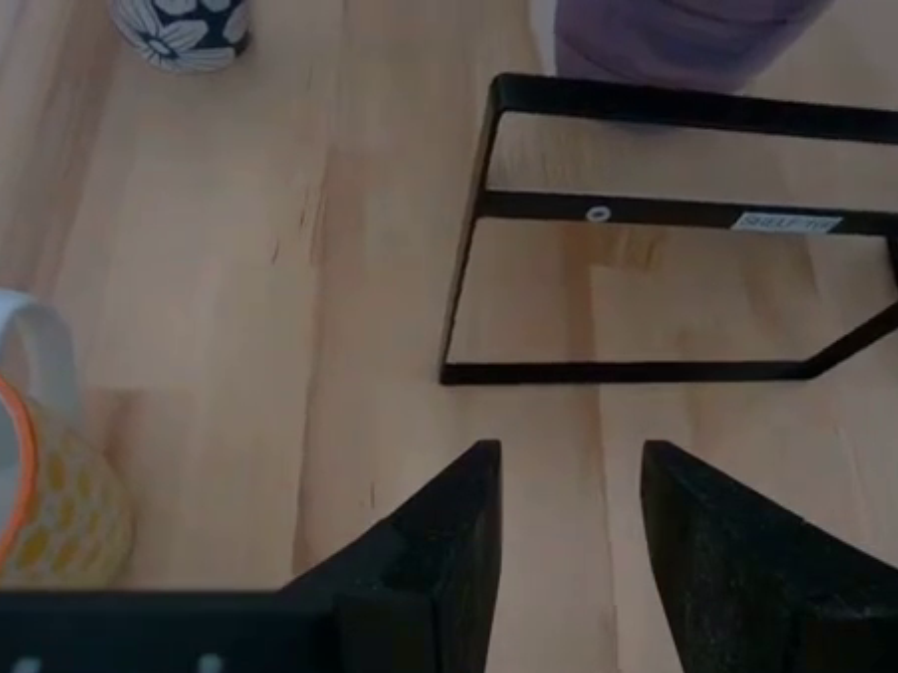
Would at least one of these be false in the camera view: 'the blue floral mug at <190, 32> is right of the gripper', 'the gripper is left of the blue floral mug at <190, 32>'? Yes.
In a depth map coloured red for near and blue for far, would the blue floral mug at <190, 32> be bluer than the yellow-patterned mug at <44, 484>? Yes.
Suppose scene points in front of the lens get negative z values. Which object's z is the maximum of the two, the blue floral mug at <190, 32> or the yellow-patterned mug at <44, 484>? The yellow-patterned mug.
